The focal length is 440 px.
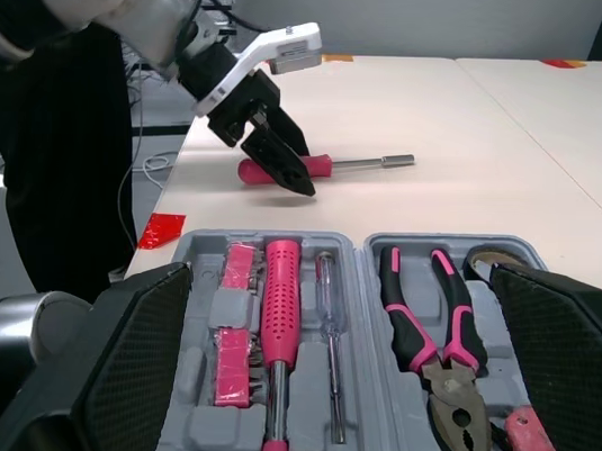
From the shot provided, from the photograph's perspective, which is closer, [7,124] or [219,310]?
[219,310]

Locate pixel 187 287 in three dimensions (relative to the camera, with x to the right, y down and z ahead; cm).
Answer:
(-2.6, 1.4, 9.9)

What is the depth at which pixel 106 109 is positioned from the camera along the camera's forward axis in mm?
842

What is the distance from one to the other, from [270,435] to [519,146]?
16.40 inches

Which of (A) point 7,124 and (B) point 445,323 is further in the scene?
(A) point 7,124

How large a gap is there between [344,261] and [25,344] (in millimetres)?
258

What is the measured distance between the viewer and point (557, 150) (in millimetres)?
471

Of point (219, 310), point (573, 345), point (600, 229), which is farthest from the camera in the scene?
point (600, 229)

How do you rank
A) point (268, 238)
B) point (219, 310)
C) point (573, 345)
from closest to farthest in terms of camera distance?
point (573, 345) < point (219, 310) < point (268, 238)

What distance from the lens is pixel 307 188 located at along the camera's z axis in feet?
1.231

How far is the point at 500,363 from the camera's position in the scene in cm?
23.0

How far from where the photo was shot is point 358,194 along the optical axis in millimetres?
384

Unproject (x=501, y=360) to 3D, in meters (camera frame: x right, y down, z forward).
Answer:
(0.109, 0.073, 0.232)

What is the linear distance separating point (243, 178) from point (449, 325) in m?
0.224

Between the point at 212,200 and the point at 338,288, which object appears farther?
the point at 212,200

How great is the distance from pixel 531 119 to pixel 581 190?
0.166m

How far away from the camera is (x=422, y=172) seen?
0.421m

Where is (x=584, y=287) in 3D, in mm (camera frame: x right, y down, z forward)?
(52, 11, 78)

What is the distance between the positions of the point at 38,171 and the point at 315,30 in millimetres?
704

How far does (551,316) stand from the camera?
78mm

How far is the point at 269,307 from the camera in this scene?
0.846 ft

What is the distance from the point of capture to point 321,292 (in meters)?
0.274

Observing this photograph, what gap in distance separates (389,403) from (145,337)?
0.167 m
